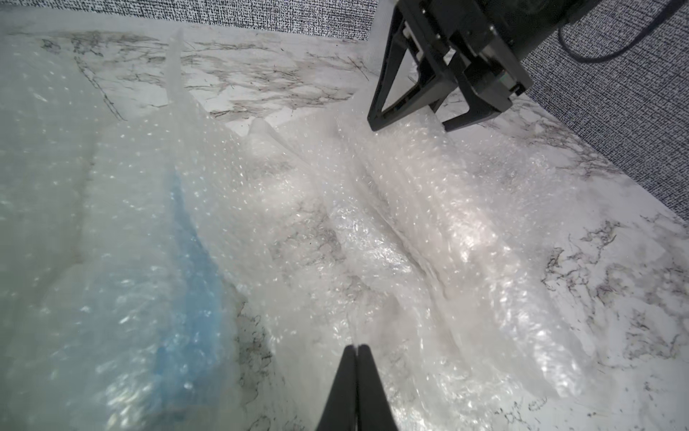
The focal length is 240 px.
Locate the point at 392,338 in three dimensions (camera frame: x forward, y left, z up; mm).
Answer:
(169, -28, -78)

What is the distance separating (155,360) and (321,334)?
9.2 cm

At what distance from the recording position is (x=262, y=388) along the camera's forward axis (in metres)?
0.137

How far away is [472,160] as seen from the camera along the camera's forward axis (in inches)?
12.69

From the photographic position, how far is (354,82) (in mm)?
377

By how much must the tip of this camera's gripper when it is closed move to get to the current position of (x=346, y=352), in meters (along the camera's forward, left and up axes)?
(-0.007, 0.002, 0.005)

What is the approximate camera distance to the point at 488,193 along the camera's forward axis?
0.290 metres

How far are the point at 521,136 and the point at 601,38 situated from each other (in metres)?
0.280

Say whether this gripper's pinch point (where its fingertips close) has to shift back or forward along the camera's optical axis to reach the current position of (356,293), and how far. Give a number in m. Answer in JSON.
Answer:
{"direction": "forward", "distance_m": 0.087}

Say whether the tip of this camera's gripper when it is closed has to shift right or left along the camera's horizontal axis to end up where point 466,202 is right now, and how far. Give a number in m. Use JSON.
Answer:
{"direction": "right", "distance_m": 0.076}

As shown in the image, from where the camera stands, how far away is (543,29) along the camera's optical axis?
15.0 cm

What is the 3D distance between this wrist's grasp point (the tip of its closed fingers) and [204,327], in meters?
0.064

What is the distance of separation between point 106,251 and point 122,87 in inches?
9.62

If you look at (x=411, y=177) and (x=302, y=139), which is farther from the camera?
(x=302, y=139)

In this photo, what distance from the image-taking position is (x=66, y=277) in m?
0.104

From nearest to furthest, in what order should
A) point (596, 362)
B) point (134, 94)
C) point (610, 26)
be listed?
point (596, 362)
point (134, 94)
point (610, 26)

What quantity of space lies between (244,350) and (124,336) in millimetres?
70

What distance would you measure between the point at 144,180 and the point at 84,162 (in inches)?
2.13

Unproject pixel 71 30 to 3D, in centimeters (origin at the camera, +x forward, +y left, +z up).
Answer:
(28.6, 33.2, 20.9)

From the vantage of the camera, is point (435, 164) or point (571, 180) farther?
point (571, 180)

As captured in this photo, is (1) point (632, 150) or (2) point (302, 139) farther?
(1) point (632, 150)

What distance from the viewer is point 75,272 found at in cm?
10.4

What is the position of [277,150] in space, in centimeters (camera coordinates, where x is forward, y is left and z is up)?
(25.0, 7.8, 6.7)

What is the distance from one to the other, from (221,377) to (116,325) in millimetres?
43

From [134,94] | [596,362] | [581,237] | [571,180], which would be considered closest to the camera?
[596,362]

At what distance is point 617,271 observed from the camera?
26.4cm

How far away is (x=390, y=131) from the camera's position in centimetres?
20.1
